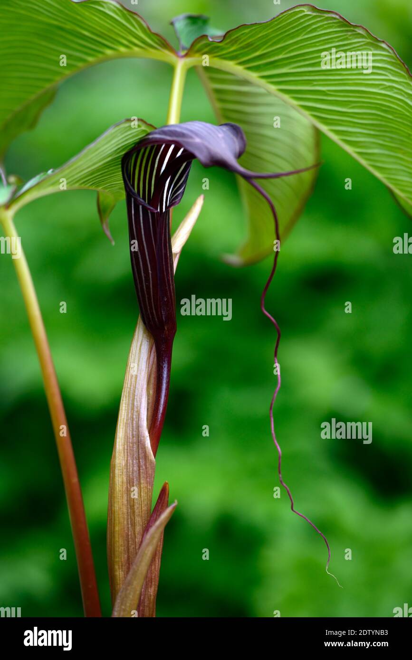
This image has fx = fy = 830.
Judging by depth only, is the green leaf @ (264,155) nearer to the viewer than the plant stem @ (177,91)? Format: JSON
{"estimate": false}
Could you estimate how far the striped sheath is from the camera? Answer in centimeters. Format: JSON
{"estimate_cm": 25.5}
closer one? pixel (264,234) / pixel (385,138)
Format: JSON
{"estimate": "pixel (385,138)"}
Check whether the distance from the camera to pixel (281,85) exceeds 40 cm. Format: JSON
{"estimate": false}
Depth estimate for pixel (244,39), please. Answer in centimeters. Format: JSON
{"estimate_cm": 26.1}
